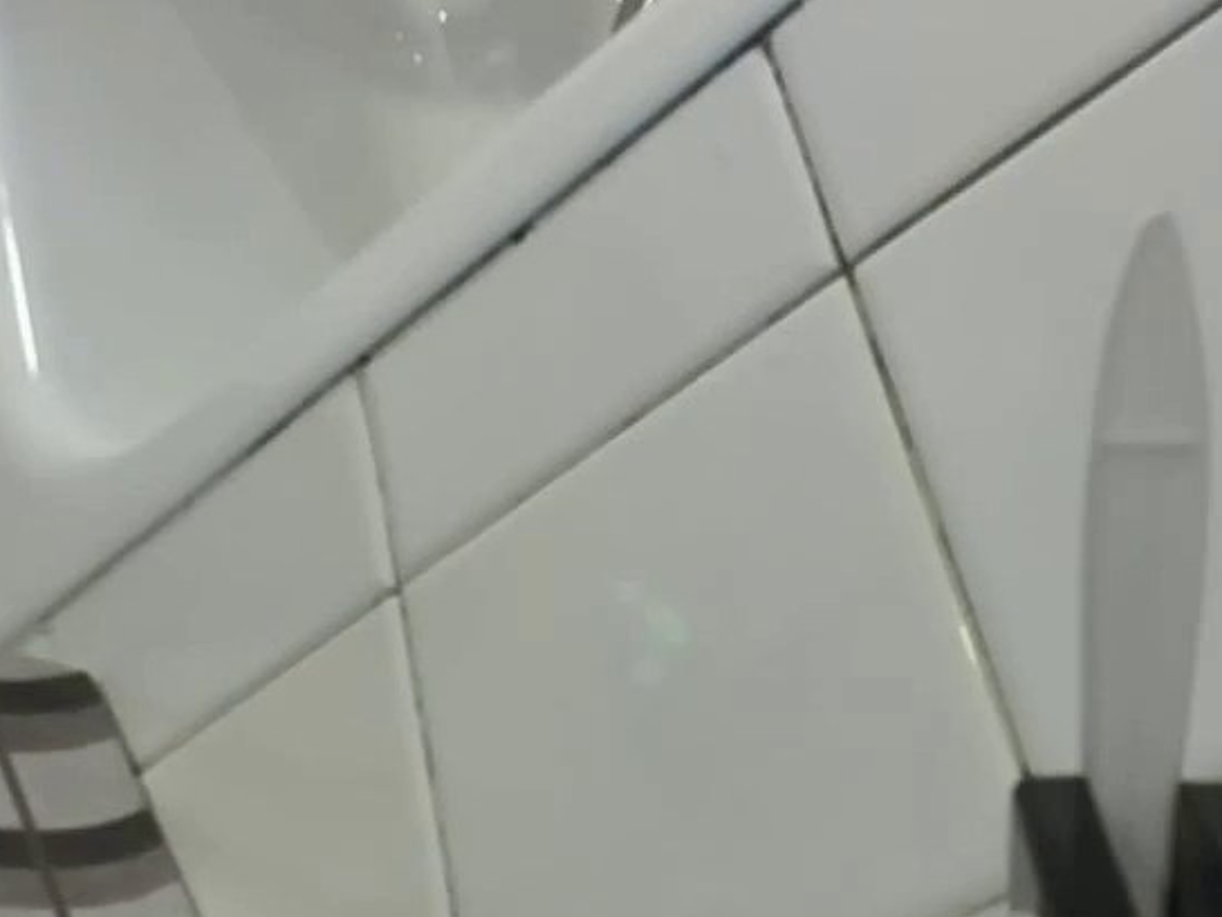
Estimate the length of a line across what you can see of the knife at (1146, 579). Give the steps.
Actual size: about 1.3 cm
Edge pixels: (1081, 577), (1204, 582)
Size in the image = sqrt((1204 - 1081)^2 + (582 - 577)^2) = 123 px
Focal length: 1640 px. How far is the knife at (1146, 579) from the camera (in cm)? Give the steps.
Distance = focal length * actual size / size in the image = 1640 * 1.3 / 123 = 17.3 cm
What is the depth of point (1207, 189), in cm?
24.5
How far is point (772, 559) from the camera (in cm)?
27.6
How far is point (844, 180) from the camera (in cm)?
28.7
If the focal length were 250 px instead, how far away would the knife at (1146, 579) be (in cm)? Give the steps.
Distance = focal length * actual size / size in the image = 250 * 1.3 / 123 = 2.6 cm
